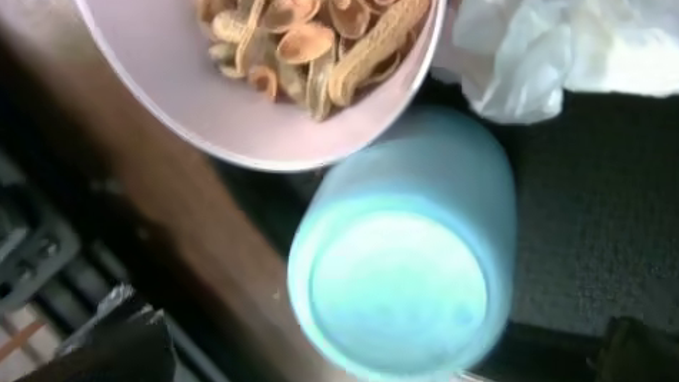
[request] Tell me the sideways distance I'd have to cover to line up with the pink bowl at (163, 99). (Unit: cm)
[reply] Left: 7.6 centimetres
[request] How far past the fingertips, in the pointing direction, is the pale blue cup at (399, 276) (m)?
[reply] Roughly 0.020 metres
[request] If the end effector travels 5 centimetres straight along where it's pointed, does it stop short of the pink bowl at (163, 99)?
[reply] Yes
